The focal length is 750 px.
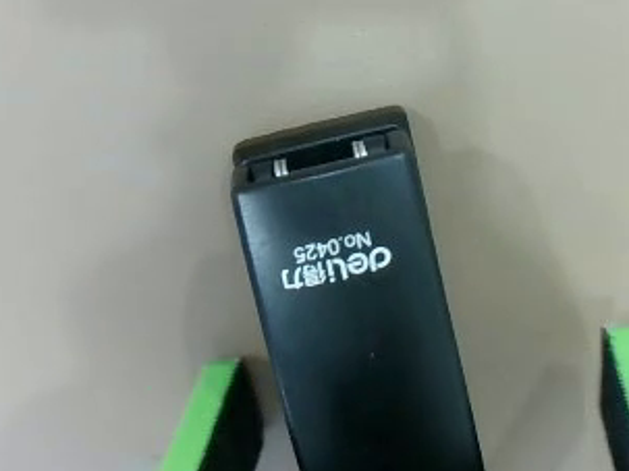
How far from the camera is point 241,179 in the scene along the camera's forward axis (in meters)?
0.11

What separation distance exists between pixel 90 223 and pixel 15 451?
0.06m

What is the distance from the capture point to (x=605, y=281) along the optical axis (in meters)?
0.15

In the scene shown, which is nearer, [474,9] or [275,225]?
[275,225]

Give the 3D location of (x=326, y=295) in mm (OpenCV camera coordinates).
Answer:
(2, 9, 108)

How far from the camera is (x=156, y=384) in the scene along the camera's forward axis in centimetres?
16.0

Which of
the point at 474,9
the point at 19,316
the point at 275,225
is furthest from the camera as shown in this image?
the point at 19,316

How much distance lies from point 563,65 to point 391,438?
7.7 centimetres

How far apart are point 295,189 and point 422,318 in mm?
26

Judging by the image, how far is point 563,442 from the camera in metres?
0.17

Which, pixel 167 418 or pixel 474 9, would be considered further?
pixel 167 418

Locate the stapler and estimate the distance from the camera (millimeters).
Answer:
(351, 359), 111 millimeters

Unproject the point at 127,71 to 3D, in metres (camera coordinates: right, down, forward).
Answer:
(-0.036, -0.031, 0.138)

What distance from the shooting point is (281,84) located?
5.45 inches

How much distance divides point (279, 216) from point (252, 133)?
38mm

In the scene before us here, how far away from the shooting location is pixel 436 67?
5.40 inches

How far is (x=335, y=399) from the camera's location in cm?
11.3

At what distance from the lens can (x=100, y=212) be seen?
14.7cm
